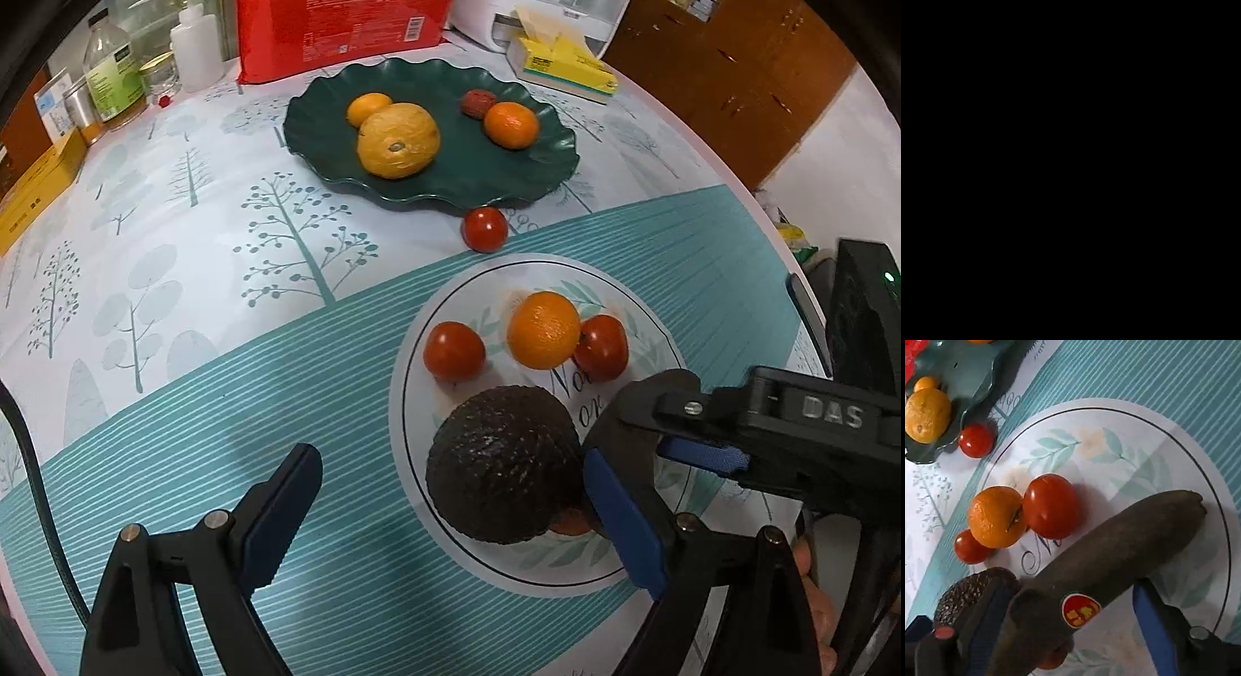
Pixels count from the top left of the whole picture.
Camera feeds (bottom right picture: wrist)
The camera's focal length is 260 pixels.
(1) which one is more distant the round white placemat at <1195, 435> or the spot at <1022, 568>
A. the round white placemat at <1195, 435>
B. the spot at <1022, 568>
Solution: B.
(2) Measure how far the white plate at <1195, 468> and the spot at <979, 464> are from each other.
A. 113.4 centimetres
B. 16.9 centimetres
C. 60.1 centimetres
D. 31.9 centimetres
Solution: B.
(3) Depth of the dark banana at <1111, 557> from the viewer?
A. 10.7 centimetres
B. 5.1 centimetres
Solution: A.
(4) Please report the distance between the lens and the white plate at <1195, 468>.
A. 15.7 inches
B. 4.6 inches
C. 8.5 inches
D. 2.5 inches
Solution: B.
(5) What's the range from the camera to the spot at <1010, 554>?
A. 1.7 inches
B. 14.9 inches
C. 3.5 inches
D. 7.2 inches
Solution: D.
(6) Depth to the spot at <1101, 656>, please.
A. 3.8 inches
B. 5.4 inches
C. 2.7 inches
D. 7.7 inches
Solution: B.
